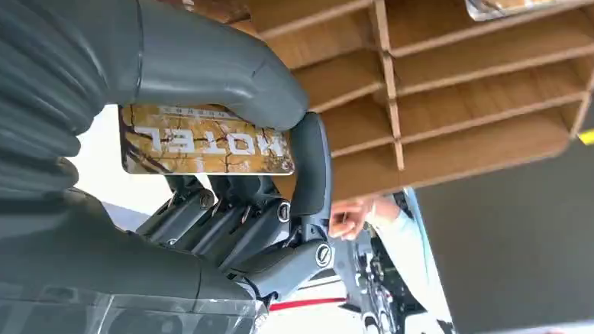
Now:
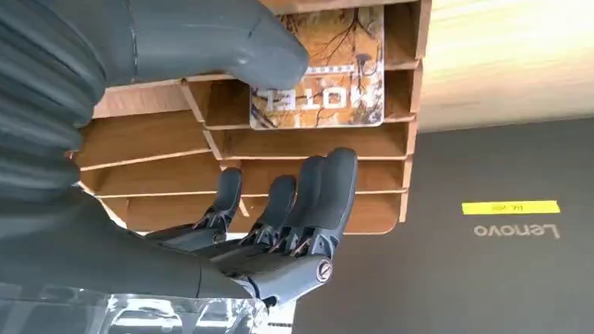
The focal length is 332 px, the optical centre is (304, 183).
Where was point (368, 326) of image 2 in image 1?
[534, 273]
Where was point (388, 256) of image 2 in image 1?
[520, 201]
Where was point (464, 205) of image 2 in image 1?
[581, 136]
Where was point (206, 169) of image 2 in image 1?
[353, 124]
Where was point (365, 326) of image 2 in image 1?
[530, 274]
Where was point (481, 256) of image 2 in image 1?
out of view
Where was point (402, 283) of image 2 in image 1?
[551, 223]
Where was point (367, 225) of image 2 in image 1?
[538, 148]
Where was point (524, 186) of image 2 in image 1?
out of view
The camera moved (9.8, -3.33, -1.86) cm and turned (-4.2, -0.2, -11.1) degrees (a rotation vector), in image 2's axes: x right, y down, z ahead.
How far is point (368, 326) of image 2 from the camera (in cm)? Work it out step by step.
In image 1: (534, 273)
Lens distortion: small
With the camera's turn undone = (534, 273) rotated by (4.2, 0.2, 11.1) degrees = (512, 289)
Parallax in x = 512 - 368 = 144 px
Pixels from centre = 512 - 304 = 208 px
Depth = (focal length × move right - pixels from centre × move ahead) / parallax = (332 × 9.8 - 208 × (-1.86)) / 144 = (3253.6 - (-386.88)) / 144 = 3640.48 / 144 = 25.3 cm
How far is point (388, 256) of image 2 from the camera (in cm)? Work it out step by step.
In image 1: (520, 201)
Lens distortion: small
With the camera's turn undone = (520, 201) rotated by (4.2, 0.2, 11.1) degrees = (515, 218)
Parallax in x = 515 - 388 = 127 px
Pixels from centre = 515 - 304 = 211 px
Depth = (focal length × move right - pixels from centre × move ahead) / parallax = (332 × 9.8 - 211 × (-1.86)) / 127 = (3253.6 - (-392.46)) / 127 = 3646.06 / 127 = 28.7 cm
